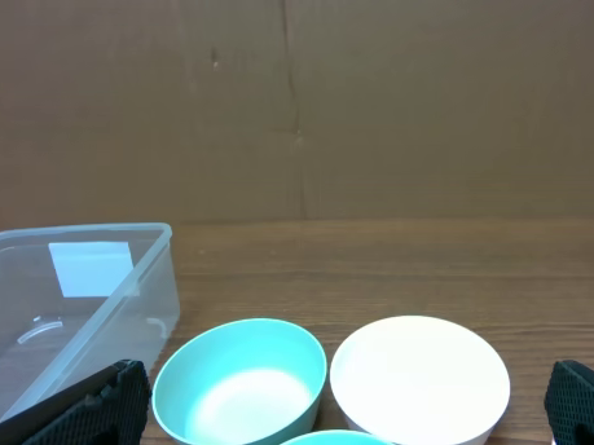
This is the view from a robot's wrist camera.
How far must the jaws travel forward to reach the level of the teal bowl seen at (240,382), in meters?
That'd be 0.193m.
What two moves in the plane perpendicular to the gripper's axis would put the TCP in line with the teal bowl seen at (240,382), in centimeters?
Go 8.6cm to the left and 18.8cm down.
